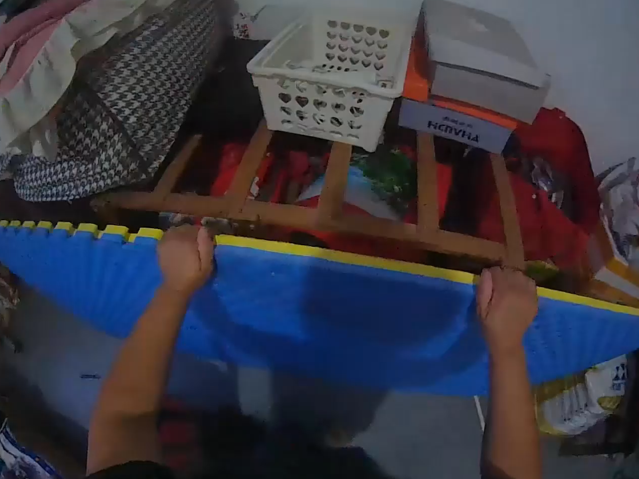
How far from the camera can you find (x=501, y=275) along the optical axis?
32.3 centimetres

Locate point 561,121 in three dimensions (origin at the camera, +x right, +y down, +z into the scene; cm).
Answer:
(69.0, -36.3, 63.8)

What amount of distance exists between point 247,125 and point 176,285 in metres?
0.520

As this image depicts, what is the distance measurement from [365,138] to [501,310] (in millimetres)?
383

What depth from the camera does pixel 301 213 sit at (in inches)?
19.68

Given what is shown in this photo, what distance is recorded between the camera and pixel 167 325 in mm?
347

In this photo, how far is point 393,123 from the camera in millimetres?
626

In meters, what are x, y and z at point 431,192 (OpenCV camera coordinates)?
(0.196, -0.085, 0.520)

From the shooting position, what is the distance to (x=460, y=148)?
0.950 m

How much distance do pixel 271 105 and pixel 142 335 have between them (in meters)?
0.463

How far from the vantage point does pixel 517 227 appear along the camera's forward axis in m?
0.485

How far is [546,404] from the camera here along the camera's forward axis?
0.994 m

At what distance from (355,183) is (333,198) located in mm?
87

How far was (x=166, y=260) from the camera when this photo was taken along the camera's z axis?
0.385 meters

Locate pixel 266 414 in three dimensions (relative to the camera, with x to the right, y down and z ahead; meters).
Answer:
(-0.214, 0.713, 1.114)

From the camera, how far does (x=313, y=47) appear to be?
0.719 meters
